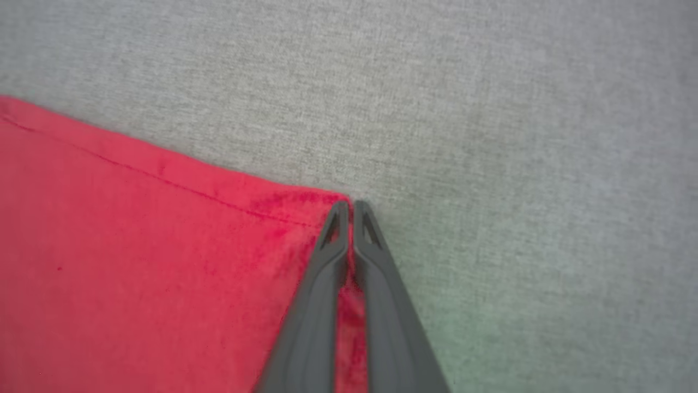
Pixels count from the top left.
Input: What depth does the camera see the point at 320,272 at (m)? Round it. Number only.
Output: 0.07
Input: how far away is the point at 129,216 from the camera in this shot
Report lengths in m. Round it. Number only.
Output: 0.10
Input: The point at 149,99 is how far from the camera (m)? Round it. Number only.
Output: 0.11
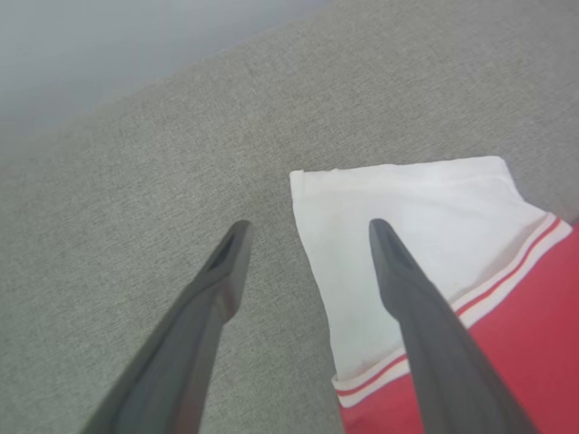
Input: What depth does the camera see the point at 245,31 at (m)? Round it. Number only.
Output: 0.35
Input: how far away is the point at 248,346 from the camera in this shot
Report lengths in m. Round it. Number only.
Output: 0.17
Input: The point at 429,298 is how far from the camera (m)? Round it. Number only.
Output: 0.07
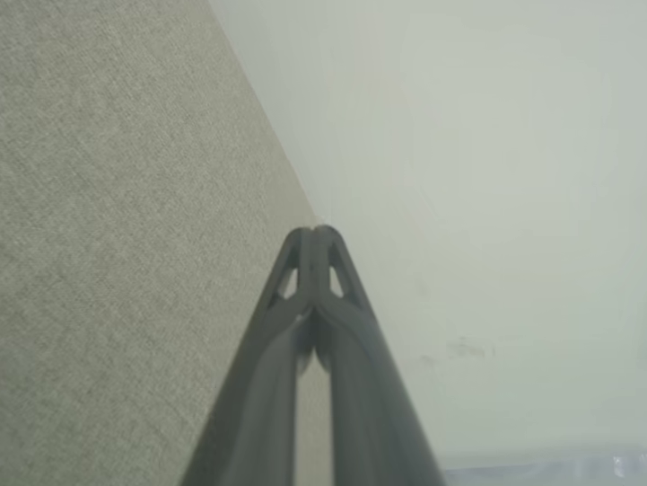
Input: What depth does the camera see the point at 91,118 at (m)? Round it. Number only.
Output: 0.19
Input: how far away is the point at 13,401 from the camera in this shot
Report lengths in m. Round it. Number only.
Output: 0.15
Input: The point at 576,22 is how far from the camera (m)? Round it. Number only.
Output: 0.50
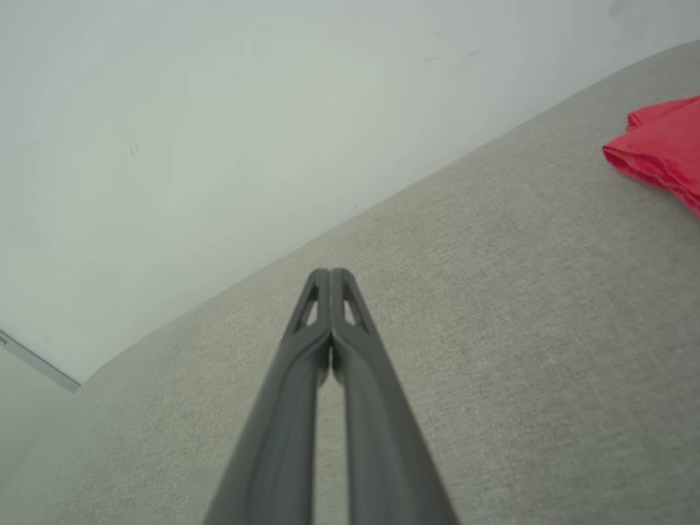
Input: What depth does the camera see the point at 224,414 at (m)? Round it. Number only.
Output: 0.30
Input: how far away is the point at 550,353 from the camera in this shot
Report lengths in m. Round it. Number only.
Output: 0.19
Input: The point at 57,79 is how far from the camera (m)? Round it. Number only.
Output: 0.55
